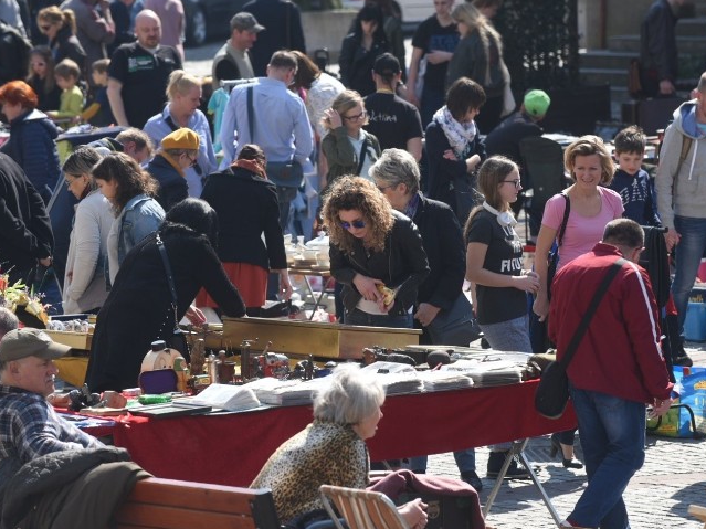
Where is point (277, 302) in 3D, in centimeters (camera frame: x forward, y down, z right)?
(2264, 25, -50)

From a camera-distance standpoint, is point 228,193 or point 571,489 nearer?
point 571,489

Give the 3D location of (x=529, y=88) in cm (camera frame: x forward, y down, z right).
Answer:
(3970, -203, 204)

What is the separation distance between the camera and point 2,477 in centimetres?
1299

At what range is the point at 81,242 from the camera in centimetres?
2039

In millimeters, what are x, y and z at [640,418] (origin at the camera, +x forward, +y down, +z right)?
(14875, 666, 1245)

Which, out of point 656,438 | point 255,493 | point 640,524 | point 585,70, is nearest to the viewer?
point 255,493

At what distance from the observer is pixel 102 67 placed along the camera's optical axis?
36048mm

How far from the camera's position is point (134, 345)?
16.6m

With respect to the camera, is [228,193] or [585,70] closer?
[228,193]

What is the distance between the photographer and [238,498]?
1193 cm

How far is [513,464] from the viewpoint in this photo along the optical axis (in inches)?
729

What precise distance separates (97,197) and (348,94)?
5.63 meters

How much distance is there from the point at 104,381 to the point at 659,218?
7315 mm

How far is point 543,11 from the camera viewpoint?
39701mm

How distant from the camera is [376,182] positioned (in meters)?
18.7

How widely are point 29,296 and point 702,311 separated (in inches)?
225

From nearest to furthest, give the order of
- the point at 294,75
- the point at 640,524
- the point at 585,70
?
the point at 640,524, the point at 294,75, the point at 585,70

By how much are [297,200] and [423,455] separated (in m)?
13.3

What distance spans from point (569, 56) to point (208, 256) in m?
23.7

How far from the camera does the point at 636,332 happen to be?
14.5 m

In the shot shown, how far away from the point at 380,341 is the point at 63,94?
18680 mm
